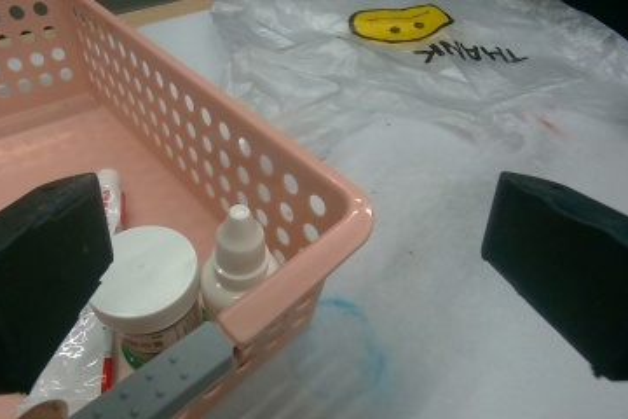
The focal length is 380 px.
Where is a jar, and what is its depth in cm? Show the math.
Location: (145, 304)
Edges: (100, 319), (196, 254)
Span in the image = sqrt((196 - 100)^2 + (319 - 254)^2) = 116 px
Actual span: about 3.8 cm
Distance = focal length * actual span / span in the image = 380 * 3.8 / 116 = 12.4 cm
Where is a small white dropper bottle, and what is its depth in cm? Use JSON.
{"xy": [239, 264], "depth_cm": 12.3}
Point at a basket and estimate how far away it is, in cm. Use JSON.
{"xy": [70, 100], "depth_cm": 29.8}
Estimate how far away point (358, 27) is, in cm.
41.9
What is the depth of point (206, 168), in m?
0.203
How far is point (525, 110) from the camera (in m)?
0.328
